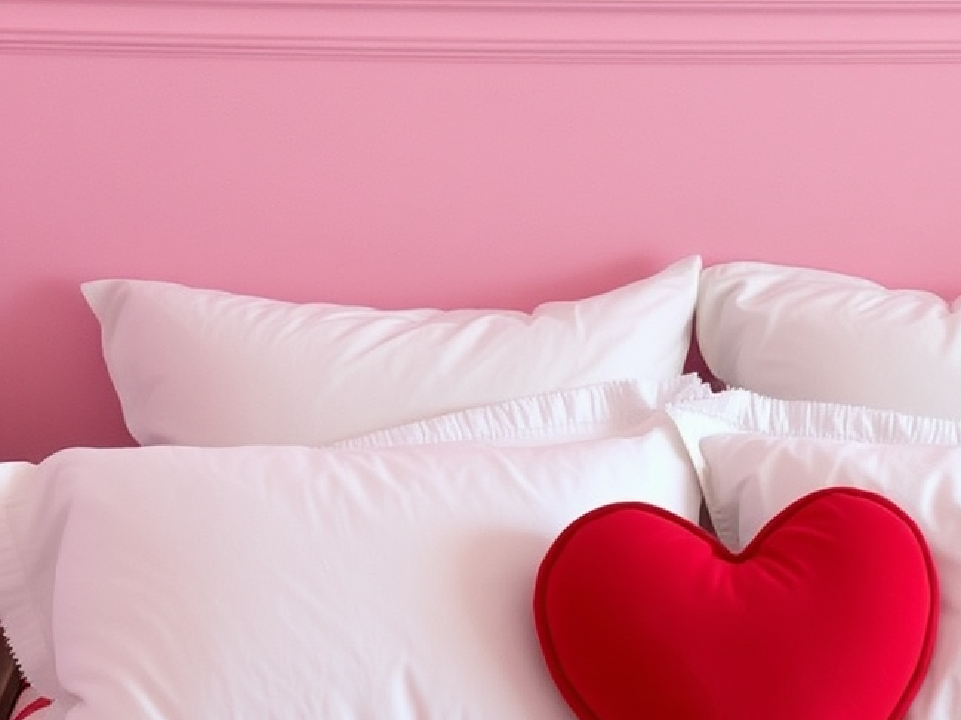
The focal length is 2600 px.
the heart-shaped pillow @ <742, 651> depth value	2.57 m
